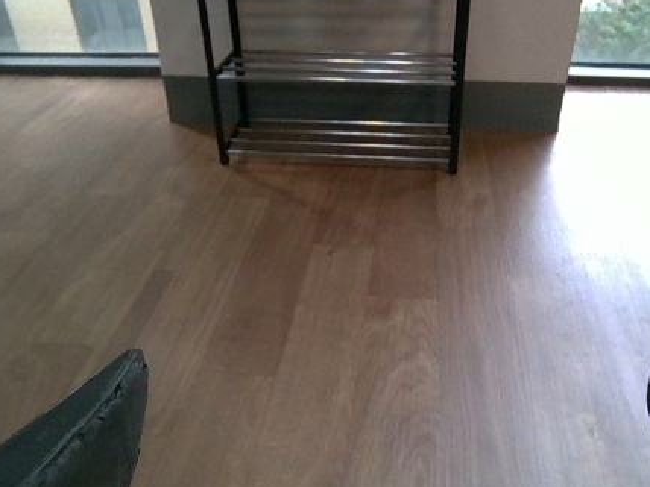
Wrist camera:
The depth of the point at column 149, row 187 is 124 cm.
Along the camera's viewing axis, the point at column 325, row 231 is 109 cm out.
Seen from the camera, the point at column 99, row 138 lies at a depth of 144 cm.
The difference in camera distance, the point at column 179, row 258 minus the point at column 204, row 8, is -19 cm.
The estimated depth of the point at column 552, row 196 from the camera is 117 cm.
